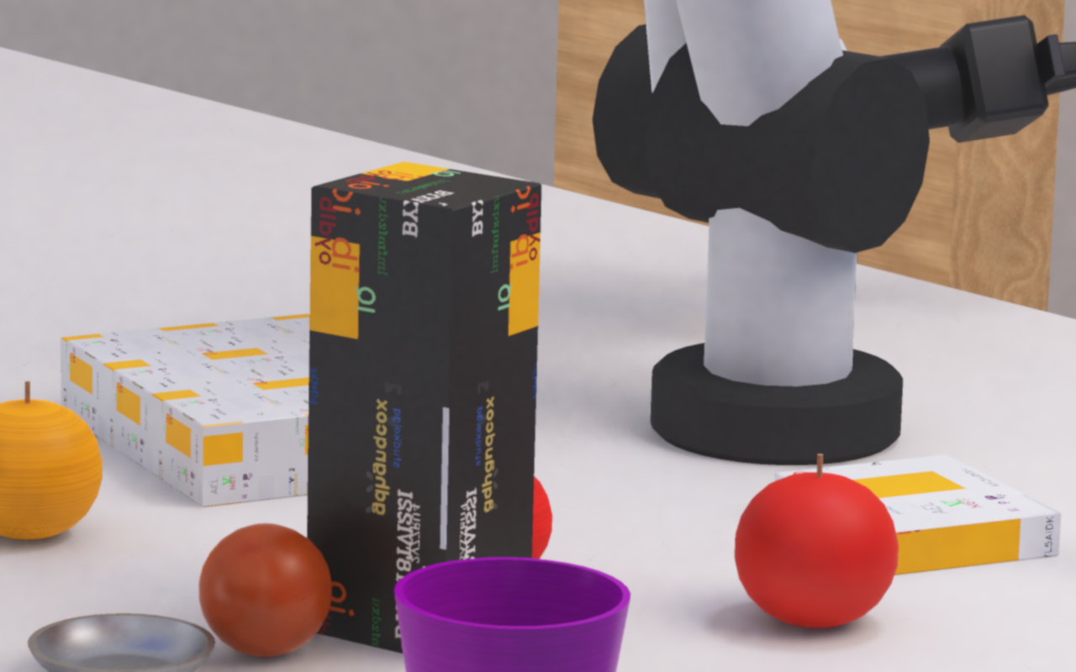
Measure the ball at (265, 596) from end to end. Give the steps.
Actual span ~ 5.6 cm
Edges: (265, 523), (265, 656)
Span in the image = 656 - 523 = 133 px
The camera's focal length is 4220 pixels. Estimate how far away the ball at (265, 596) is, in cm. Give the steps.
Depth = focal length * actual span / span in the image = 4220 * 5.6 / 133 = 177.7 cm
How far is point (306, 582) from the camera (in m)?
1.772
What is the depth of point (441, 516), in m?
1.778
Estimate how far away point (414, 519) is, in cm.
178.7
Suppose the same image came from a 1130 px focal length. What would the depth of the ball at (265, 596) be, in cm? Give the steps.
Depth = focal length * actual span / span in the image = 1130 * 5.6 / 133 = 47.6 cm
